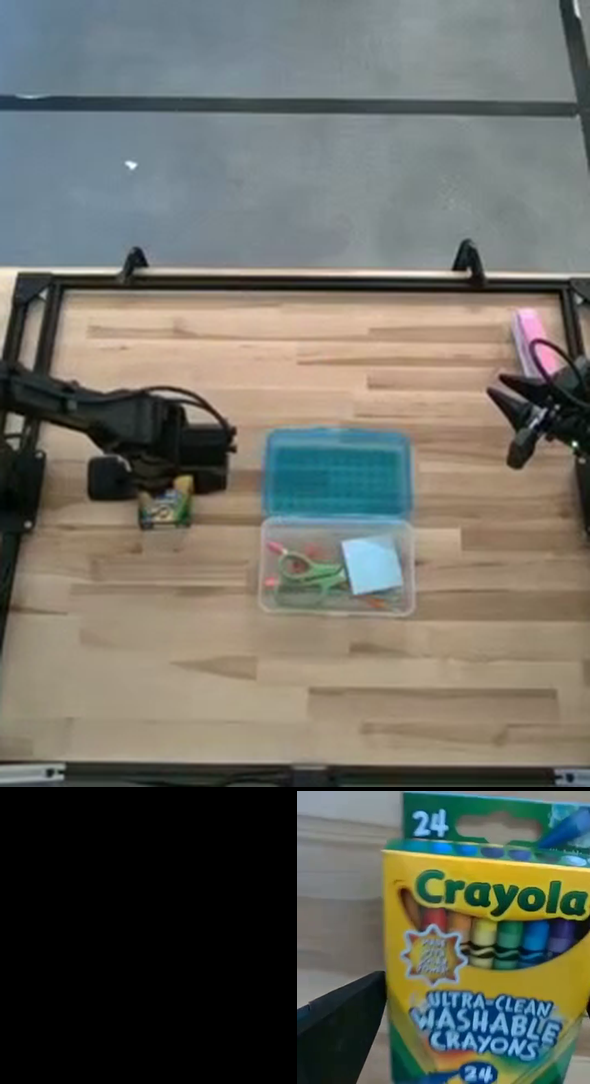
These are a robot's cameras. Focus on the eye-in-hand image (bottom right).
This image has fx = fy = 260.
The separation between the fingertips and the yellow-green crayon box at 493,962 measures 2.6 cm.
